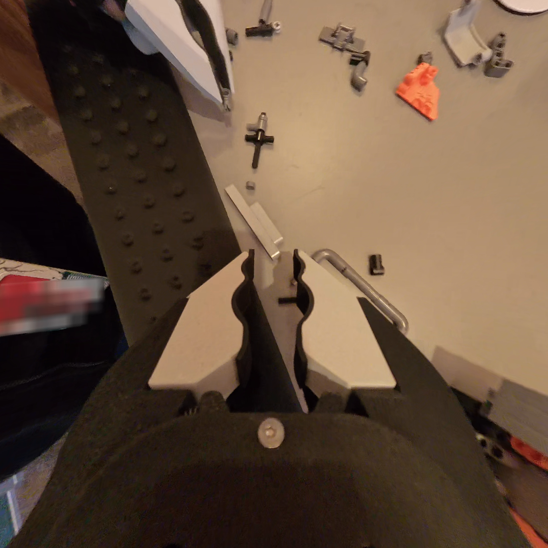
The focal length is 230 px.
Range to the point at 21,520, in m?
About 1.144m
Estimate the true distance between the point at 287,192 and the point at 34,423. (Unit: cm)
About 28.7cm
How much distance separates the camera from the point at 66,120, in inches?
About 7.1in
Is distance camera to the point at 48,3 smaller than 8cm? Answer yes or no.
No
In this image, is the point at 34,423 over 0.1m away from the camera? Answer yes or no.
Yes
